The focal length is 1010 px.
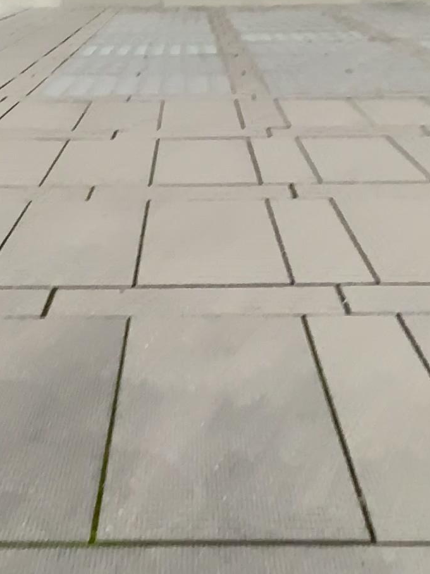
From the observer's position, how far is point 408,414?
3.43 m

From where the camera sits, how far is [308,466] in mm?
3092

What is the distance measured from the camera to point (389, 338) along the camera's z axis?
410cm

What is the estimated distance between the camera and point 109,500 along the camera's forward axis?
9.55 ft

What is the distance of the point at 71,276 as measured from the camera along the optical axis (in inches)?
187

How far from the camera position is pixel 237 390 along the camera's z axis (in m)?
3.60

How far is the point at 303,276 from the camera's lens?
4801 millimetres

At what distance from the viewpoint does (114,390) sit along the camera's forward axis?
3.60 metres
